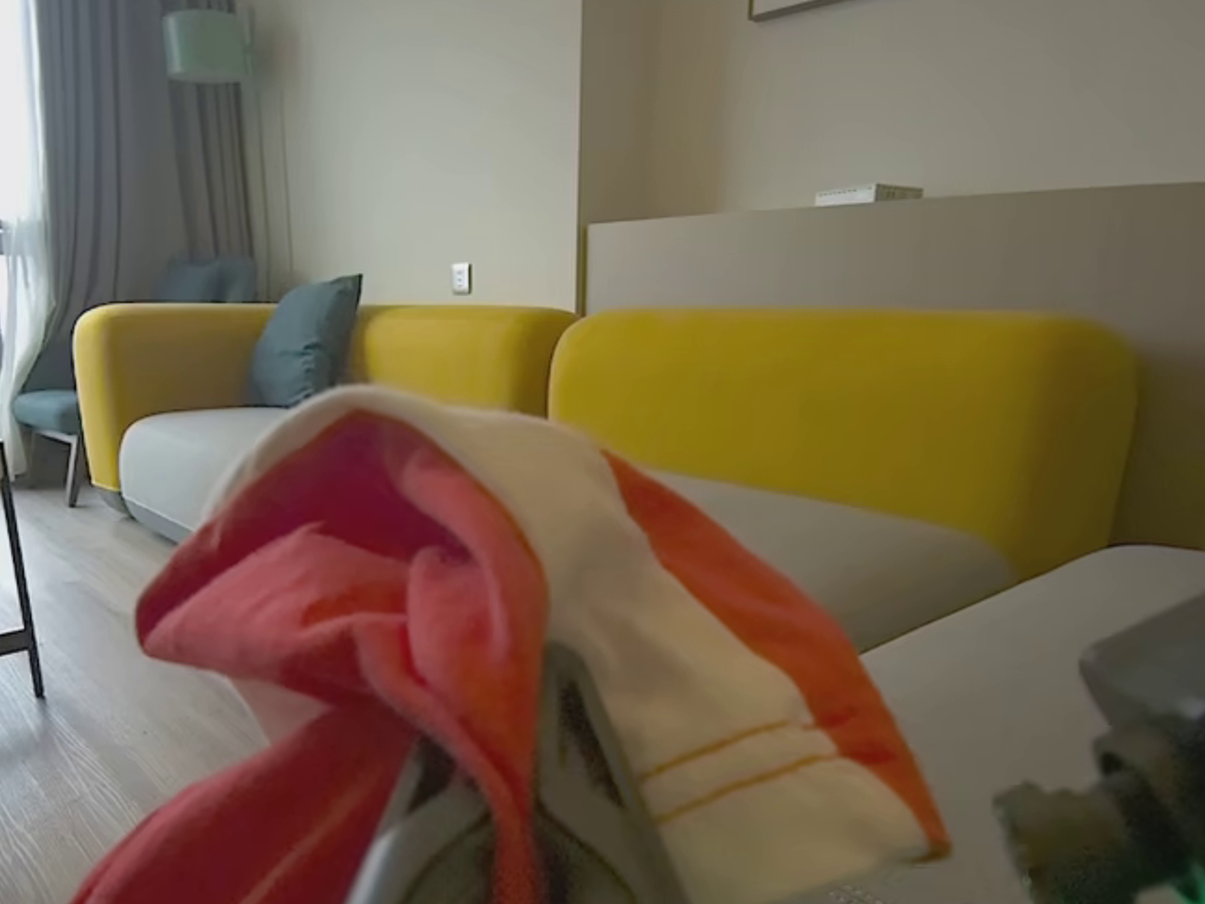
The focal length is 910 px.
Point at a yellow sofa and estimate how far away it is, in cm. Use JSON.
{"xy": [850, 398], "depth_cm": 148.6}
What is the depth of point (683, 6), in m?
2.178
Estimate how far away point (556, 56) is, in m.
2.203
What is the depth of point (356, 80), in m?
2.810
